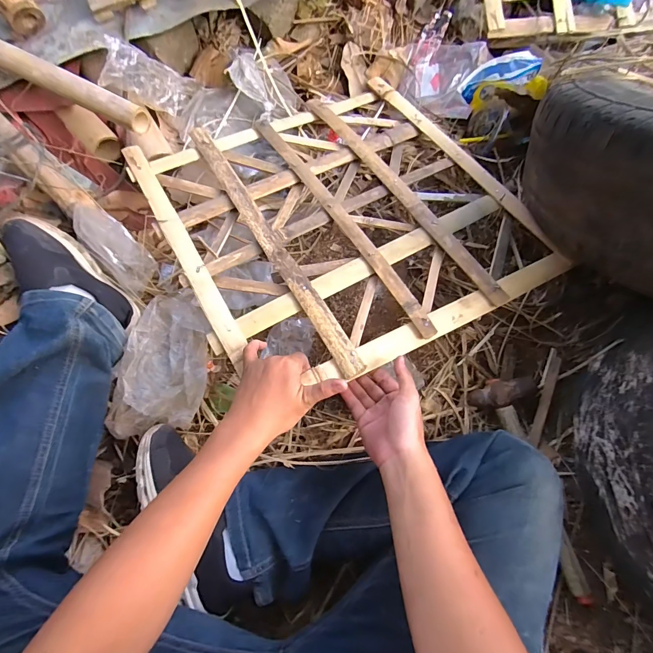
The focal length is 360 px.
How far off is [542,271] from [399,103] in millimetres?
429

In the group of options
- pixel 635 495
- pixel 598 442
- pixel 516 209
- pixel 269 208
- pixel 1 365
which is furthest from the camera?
pixel 269 208

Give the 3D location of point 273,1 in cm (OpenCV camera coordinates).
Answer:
(-10.9, -66.3, 72.7)

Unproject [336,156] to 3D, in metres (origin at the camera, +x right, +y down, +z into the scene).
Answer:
(0.018, -0.309, 0.646)

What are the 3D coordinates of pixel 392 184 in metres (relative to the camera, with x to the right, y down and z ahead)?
(0.109, -0.235, 0.587)

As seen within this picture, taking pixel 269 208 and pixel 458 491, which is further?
pixel 269 208

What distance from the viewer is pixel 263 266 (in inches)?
24.18

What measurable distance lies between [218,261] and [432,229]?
1.078ft

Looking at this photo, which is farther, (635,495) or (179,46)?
(179,46)

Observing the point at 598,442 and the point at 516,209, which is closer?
the point at 598,442

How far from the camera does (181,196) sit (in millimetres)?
666

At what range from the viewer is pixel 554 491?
0.396 m

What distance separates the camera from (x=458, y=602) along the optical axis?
0.297 m

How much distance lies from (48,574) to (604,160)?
2.645 ft

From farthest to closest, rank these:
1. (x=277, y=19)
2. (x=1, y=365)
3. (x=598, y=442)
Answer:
(x=277, y=19) > (x=1, y=365) > (x=598, y=442)

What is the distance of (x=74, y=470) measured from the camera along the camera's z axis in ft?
1.560

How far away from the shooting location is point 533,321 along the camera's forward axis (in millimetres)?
558

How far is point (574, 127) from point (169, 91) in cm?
68.3

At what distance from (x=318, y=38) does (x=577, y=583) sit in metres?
1.066

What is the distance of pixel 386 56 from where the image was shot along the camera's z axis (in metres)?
0.727

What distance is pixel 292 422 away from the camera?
15.18 inches

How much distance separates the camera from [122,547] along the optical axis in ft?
0.963

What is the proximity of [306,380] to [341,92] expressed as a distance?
0.644 metres
